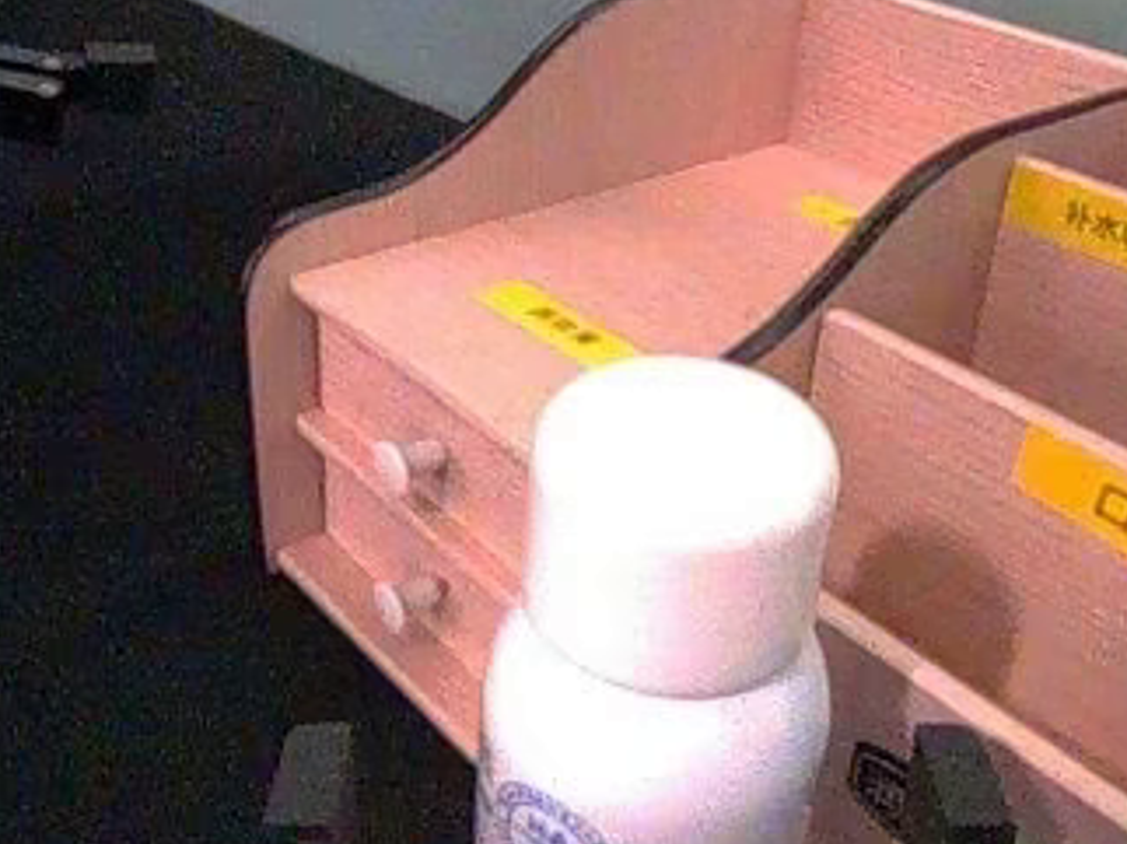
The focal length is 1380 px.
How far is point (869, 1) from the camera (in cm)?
38.3
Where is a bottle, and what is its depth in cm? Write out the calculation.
Position in the image: (649, 751)
Edge pixels: (481, 708), (827, 722)
Apparent span = sqrt((827 - 481)^2 + (722 - 708)^2) = 346 px
Physical span: about 4.2 cm
Depth = focal length * physical span / apparent span = 1380 * 4.2 / 346 = 16.8 cm
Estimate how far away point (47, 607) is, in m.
0.343
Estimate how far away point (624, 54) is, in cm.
36.5
